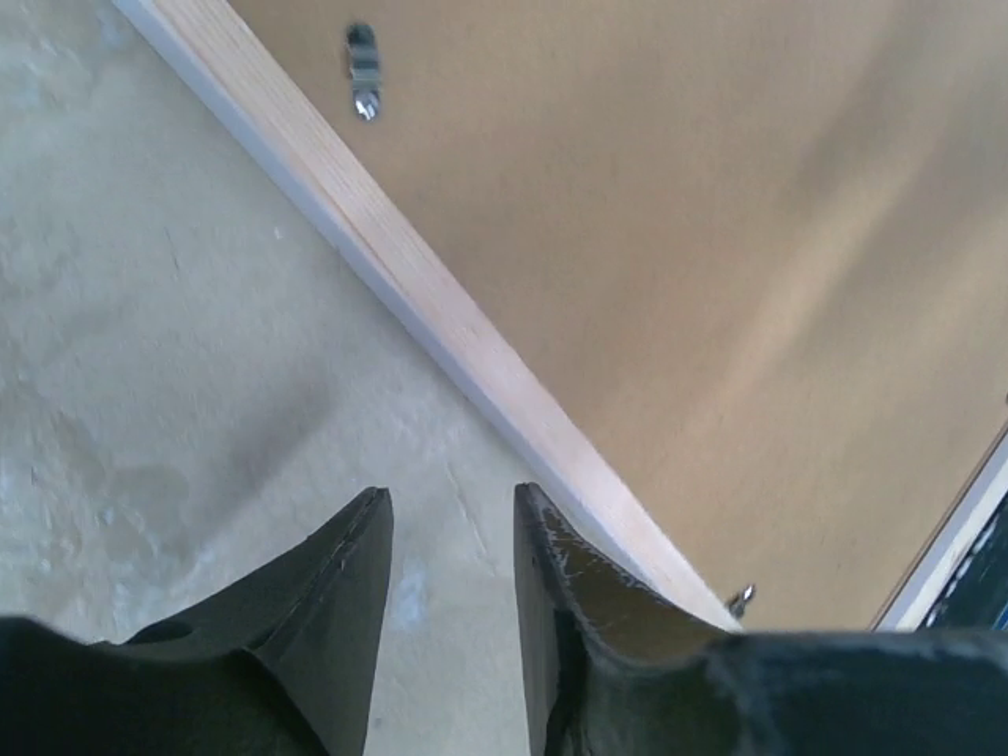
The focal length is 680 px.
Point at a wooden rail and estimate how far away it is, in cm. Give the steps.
Pixel: (441, 315)
Opposite edges: (406, 331), (459, 284)
Size in the image = √((459 − 406)² + (331 − 284)²) = 71 px
Physical size ≈ 2.0 cm
Depth = focal length × physical size / size in the image = 680 × 2.0 / 71 = 19.2 cm
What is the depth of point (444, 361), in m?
0.19
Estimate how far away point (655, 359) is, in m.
0.23
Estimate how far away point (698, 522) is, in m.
0.25
